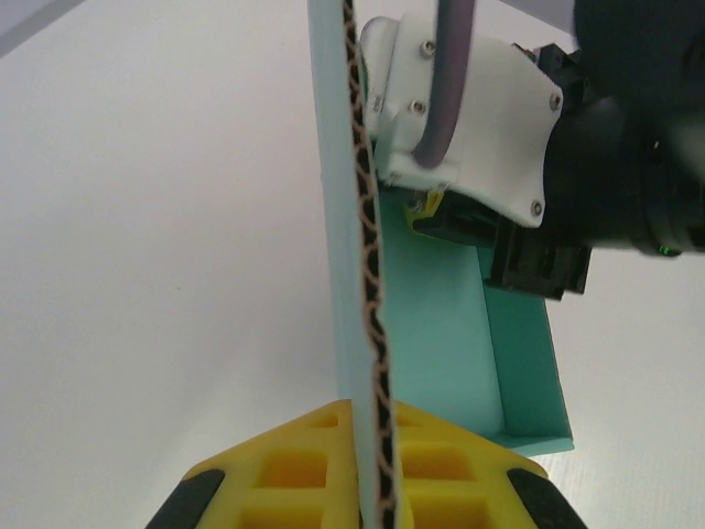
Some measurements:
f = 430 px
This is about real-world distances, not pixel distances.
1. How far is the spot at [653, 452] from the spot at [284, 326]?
roughly 27.6cm
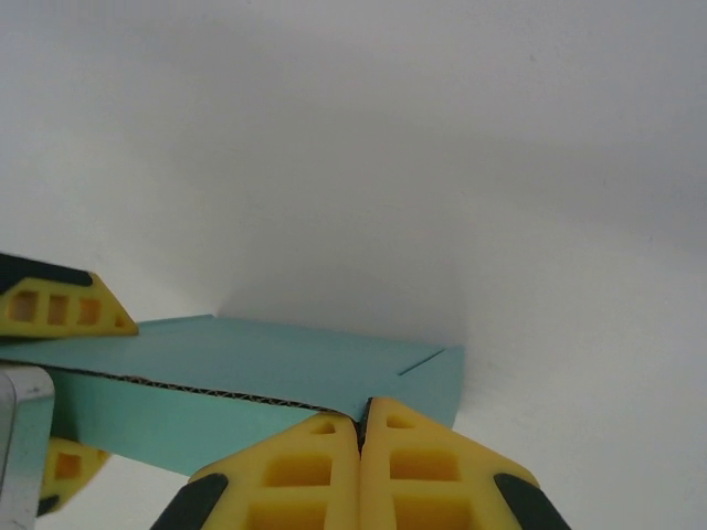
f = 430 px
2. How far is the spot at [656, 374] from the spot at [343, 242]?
roughly 16.4cm
